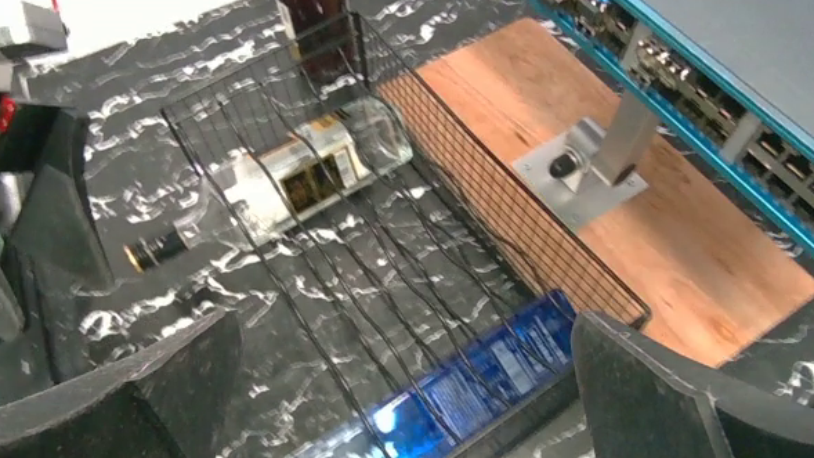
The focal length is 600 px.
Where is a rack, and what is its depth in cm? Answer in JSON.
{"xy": [440, 249], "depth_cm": 59.1}
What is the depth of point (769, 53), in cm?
26.6
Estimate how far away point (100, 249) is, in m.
0.406
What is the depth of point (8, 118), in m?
0.348
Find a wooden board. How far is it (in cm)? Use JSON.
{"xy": [708, 270], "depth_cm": 55.6}
